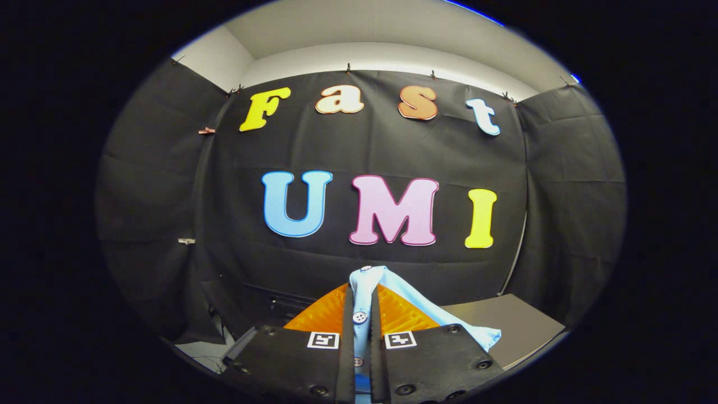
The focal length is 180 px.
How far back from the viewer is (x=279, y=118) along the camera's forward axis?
750 millimetres

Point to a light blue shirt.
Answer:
(367, 292)

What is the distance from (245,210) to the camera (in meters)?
0.75

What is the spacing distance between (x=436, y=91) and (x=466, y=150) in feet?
1.35

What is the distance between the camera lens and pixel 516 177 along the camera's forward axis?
2.321ft

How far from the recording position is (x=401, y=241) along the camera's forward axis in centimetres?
73.6

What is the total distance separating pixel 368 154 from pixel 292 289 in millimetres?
787

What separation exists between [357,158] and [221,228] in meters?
0.81

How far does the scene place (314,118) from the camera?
74.6cm

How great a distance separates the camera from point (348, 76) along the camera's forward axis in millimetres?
740

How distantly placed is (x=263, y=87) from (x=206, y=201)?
862 millimetres

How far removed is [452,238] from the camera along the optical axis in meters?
0.73

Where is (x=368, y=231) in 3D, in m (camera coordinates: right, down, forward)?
(0.021, 0.100, 0.739)

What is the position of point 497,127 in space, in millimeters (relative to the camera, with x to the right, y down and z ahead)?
(743, -527, 709)

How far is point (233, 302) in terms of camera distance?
75.1 cm
